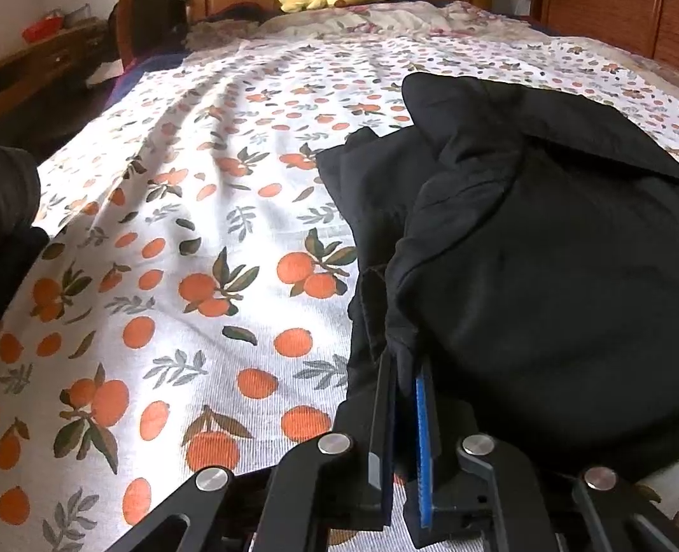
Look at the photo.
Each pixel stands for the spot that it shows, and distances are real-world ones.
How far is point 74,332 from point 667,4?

roughly 58.4 inches

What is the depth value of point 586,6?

roughly 40.2 inches

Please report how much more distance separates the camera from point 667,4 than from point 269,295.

roughly 16.4 inches

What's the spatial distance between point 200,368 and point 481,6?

roughly 82.6 inches

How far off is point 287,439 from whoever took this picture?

roughly 5.7 inches

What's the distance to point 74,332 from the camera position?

roughly 8.0 inches

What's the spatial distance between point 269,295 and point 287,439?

roughly 3.9 inches

